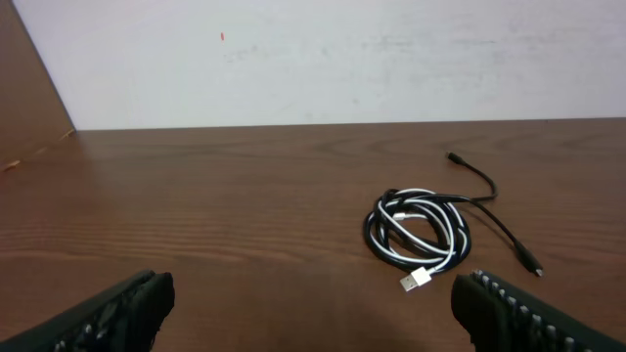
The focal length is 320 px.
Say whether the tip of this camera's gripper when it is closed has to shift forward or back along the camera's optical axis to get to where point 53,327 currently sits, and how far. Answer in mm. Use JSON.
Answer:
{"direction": "back", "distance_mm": 34}

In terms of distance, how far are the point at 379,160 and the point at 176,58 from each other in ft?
1.323

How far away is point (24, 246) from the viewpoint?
36.1cm

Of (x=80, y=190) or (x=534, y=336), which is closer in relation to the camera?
(x=534, y=336)

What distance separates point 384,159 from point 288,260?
0.787 feet

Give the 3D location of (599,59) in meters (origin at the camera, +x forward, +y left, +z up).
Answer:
(0.529, -0.477, 0.197)

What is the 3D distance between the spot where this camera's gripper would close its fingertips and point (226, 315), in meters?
0.212

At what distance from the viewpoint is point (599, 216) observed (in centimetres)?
35.6

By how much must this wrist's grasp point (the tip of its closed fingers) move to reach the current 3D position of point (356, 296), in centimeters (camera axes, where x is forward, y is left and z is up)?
(18.8, -3.8, -7.4)

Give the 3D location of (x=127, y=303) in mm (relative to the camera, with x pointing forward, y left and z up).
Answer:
(73, 43, -29)

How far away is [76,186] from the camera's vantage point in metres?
0.470

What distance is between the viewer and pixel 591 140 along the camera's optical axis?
0.510m

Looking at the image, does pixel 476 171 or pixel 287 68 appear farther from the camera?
pixel 287 68

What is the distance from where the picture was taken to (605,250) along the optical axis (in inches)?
12.32

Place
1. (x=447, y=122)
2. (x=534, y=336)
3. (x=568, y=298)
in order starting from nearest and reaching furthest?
(x=534, y=336) < (x=568, y=298) < (x=447, y=122)

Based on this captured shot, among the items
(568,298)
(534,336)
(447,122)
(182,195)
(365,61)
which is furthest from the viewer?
(447,122)

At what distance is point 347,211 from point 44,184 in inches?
18.17

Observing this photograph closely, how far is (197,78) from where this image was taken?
58.5 cm

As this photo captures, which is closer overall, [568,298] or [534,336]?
[534,336]

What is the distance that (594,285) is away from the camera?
0.281 m

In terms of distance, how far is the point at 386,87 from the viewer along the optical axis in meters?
0.572

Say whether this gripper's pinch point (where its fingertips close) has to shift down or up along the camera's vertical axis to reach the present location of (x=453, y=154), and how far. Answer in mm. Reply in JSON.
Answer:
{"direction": "up", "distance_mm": 66}

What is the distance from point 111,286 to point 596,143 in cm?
69.3

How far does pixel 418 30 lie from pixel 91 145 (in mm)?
621

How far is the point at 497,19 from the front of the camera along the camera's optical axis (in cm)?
50.6

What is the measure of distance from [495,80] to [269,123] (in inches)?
16.43

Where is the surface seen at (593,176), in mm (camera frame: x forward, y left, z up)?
(422, -373, 0)
